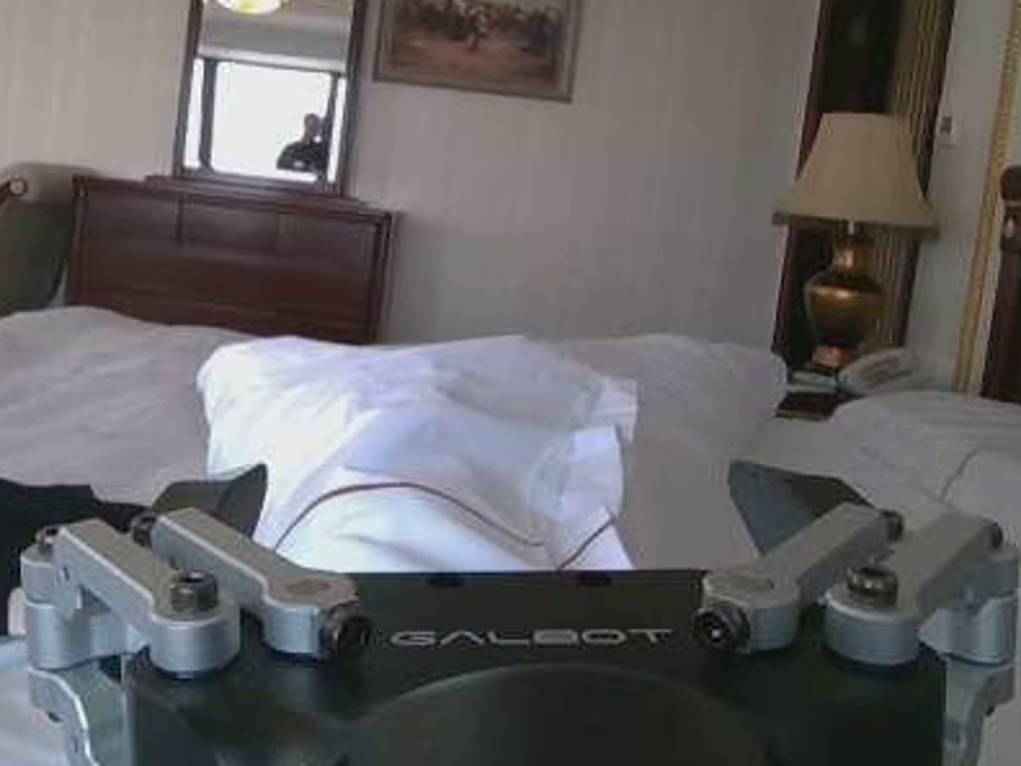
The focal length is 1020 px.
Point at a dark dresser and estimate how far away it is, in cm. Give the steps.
Location: (168, 251)
Opposite edges: (74, 241), (384, 275)
Apparent span = √((384 − 74)² + (275 − 241)²) = 312 px
Actual span ≈ 111.5 cm
Depth = focal length × actual span ÷ apparent span = 1020 × 111.5 ÷ 312 = 364.5 cm
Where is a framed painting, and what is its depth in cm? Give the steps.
Location: (478, 11)
Opposite edges: (382, 5), (580, 26)
Apparent span = √((580 − 382)² + (26 − 5)²) = 199 px
Actual span ≈ 77.9 cm
Depth = focal length × actual span ÷ apparent span = 1020 × 77.9 ÷ 199 = 399.3 cm
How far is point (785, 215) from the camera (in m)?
2.776
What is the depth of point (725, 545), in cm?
96.4
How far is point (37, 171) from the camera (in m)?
3.426
